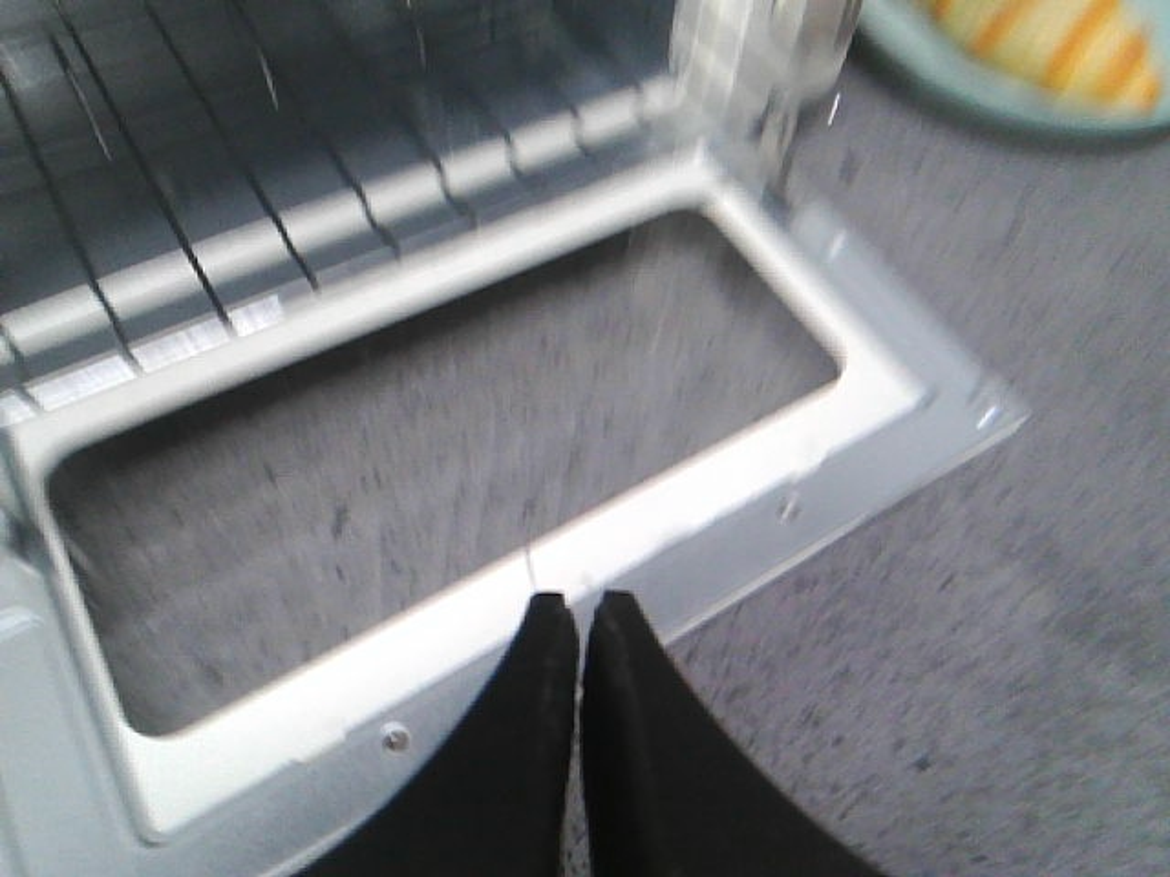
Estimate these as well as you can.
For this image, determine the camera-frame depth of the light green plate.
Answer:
424mm
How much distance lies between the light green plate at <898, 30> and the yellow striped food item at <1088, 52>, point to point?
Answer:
82mm
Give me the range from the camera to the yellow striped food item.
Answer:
402mm
